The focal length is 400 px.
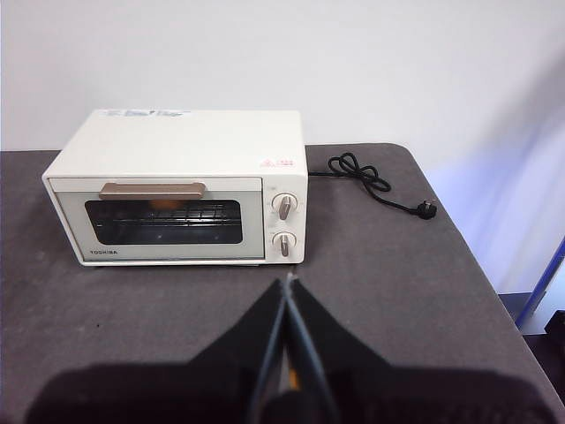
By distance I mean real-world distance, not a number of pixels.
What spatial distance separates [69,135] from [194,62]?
361 mm

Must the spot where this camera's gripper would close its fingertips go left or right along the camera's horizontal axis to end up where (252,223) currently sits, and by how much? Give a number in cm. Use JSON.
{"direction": "left", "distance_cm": 5.8}

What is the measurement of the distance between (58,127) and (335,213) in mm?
681

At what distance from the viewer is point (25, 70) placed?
85.2 centimetres

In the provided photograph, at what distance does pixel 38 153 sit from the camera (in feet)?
3.129

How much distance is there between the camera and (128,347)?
0.559m

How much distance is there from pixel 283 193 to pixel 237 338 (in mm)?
484

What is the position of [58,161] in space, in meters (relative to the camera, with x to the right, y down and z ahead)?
(-0.325, -0.070, 0.563)

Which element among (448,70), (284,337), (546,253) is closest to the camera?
(284,337)

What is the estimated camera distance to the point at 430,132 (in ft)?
3.429

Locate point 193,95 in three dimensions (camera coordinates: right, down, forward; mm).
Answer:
(-222, -267, 926)

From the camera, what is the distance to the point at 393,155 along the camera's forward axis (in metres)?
1.012

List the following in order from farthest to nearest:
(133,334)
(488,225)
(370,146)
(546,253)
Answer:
(546,253) → (488,225) → (370,146) → (133,334)

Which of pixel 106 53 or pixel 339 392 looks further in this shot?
pixel 106 53

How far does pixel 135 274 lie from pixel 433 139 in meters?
0.807

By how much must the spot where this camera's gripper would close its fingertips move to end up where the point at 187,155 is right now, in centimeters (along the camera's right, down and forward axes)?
(-15.0, -10.8, 45.4)

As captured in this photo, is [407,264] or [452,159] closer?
[407,264]

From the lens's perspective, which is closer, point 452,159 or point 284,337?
point 284,337

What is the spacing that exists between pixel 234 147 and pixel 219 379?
56.9cm

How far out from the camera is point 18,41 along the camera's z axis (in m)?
0.815

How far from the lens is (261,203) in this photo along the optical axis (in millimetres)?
585

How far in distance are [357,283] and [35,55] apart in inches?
31.72

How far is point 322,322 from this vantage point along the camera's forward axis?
98 mm

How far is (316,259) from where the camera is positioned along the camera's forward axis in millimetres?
708

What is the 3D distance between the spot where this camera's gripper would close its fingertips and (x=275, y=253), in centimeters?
51.6

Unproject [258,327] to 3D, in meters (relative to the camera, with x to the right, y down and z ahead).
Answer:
(-0.007, 0.028, 0.095)

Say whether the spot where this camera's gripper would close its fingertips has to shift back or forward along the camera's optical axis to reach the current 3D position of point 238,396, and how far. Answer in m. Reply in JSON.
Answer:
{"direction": "back", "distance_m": 0.075}
